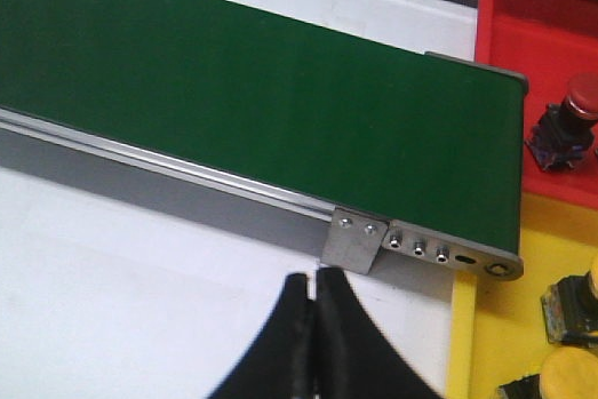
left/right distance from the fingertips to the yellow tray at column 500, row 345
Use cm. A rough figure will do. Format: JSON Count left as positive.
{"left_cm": -12}

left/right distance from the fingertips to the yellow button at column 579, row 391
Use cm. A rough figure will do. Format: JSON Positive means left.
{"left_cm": -13}

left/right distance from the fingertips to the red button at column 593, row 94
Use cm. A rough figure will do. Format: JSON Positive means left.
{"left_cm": -20}

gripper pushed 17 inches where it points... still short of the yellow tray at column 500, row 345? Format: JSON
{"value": false}

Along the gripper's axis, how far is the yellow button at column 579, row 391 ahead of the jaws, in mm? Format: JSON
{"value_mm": 118}

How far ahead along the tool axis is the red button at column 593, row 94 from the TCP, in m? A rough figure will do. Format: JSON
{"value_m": 0.29}

